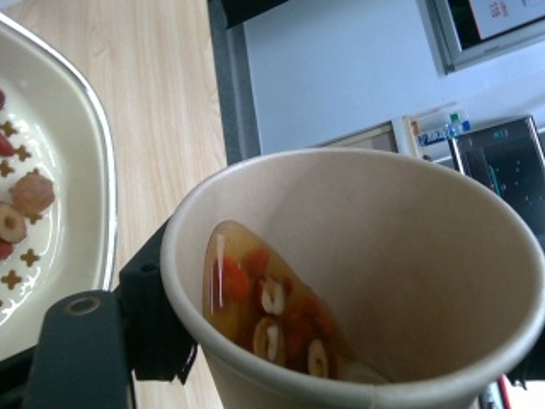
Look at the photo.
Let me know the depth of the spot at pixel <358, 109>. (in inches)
about 58.0 inches
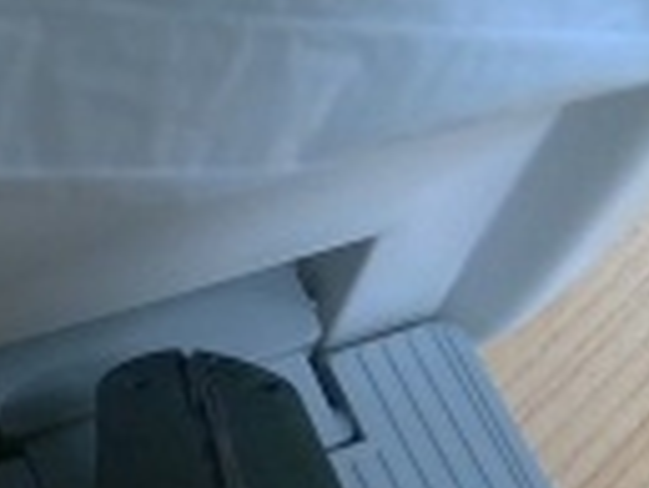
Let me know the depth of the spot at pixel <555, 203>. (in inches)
about 4.3 inches
